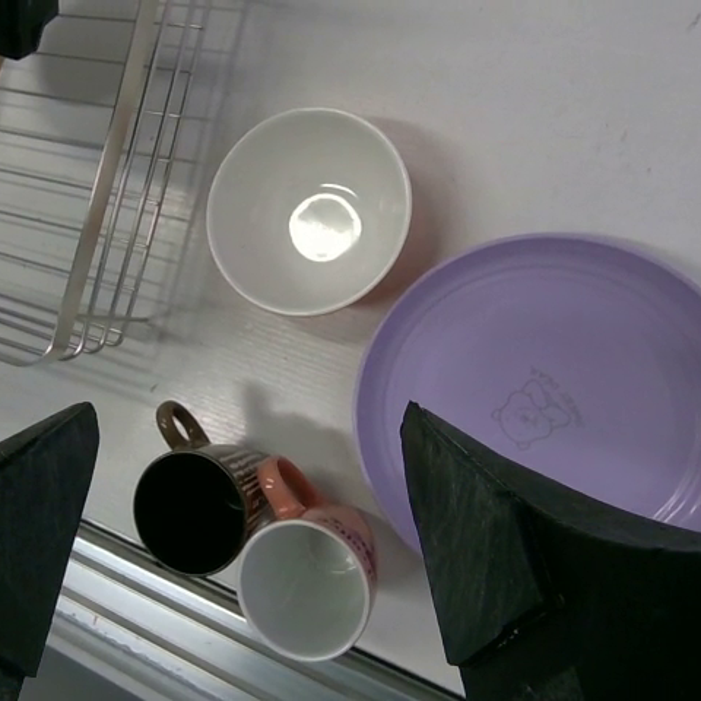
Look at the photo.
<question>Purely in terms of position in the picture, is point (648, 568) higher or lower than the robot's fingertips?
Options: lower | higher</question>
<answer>lower</answer>
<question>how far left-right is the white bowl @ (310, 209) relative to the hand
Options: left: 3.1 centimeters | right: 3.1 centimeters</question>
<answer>right: 3.1 centimeters</answer>
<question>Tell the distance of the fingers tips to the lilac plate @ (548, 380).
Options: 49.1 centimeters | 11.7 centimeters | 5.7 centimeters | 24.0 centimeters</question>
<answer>24.0 centimeters</answer>
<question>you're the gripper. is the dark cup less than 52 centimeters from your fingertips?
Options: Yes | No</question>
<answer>Yes</answer>
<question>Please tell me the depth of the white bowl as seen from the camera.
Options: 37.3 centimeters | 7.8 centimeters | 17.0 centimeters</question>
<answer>37.3 centimeters</answer>
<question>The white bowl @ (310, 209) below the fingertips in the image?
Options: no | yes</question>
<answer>no</answer>
